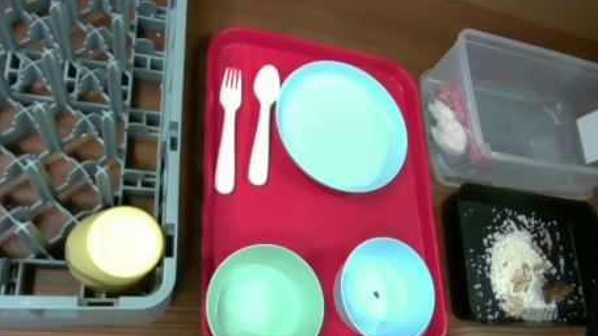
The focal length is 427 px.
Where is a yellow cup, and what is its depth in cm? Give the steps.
Pixel: (116, 245)
Endpoints: (71, 271), (159, 226)
Size in pixels = sqrt((159 - 71)^2 + (271 - 226)^2) = 99 px
Actual size: about 7.5 cm
Depth = focal length * actual size / size in pixels = 427 * 7.5 / 99 = 32.3 cm
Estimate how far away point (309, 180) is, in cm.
52.5
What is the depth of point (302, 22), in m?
0.591
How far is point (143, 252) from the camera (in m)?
0.336
